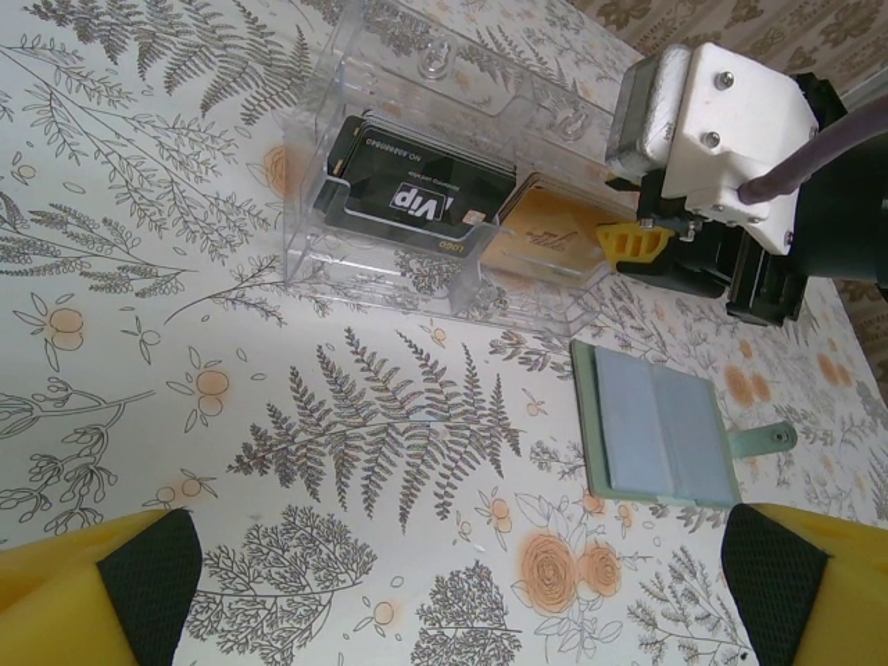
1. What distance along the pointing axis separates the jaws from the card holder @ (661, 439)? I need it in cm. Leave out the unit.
23.2
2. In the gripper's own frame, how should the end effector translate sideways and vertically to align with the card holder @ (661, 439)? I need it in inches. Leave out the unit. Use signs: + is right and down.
[+5.6, +6.1]
